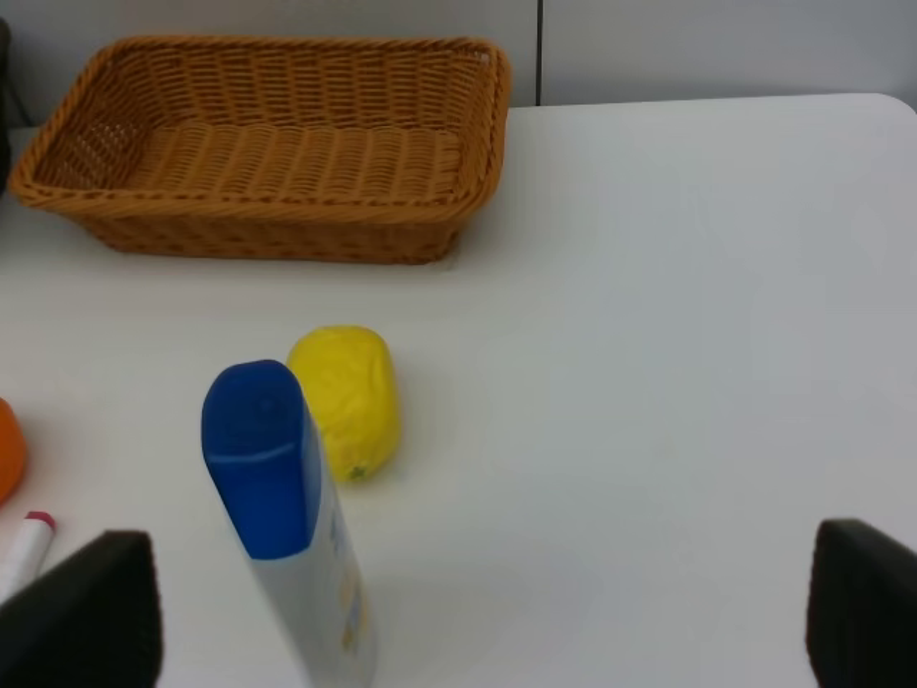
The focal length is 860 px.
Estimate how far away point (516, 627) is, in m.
0.388
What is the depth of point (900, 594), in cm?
9.8
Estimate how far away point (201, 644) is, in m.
0.391
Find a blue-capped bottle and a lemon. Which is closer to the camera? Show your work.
Blue-capped bottle: at (288, 518), depth ≈ 26.3 cm
Lemon: at (347, 400), depth ≈ 41.4 cm
Depths: 26.3 < 41.4
Answer: blue-capped bottle
